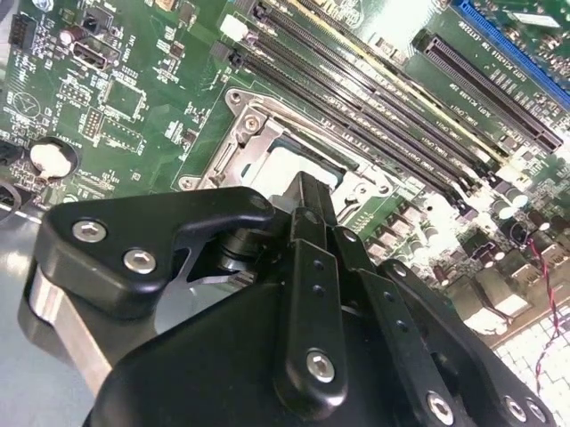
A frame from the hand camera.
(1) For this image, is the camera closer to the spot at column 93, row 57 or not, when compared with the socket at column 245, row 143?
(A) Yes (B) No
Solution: (A) Yes
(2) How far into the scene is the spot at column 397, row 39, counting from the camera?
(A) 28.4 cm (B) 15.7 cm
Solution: (B) 15.7 cm
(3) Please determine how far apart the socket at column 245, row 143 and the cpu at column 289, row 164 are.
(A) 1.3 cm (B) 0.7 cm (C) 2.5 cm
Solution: (C) 2.5 cm
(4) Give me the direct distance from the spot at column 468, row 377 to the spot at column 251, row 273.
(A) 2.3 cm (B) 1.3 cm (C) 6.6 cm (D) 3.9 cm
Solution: (C) 6.6 cm
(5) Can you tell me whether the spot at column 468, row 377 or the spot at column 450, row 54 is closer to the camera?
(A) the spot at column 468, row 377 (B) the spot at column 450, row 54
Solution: (A) the spot at column 468, row 377
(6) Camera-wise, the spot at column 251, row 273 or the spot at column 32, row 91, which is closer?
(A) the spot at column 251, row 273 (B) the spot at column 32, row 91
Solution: (A) the spot at column 251, row 273
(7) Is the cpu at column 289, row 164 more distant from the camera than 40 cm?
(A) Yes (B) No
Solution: (B) No
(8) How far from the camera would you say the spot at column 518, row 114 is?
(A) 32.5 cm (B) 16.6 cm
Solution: (B) 16.6 cm
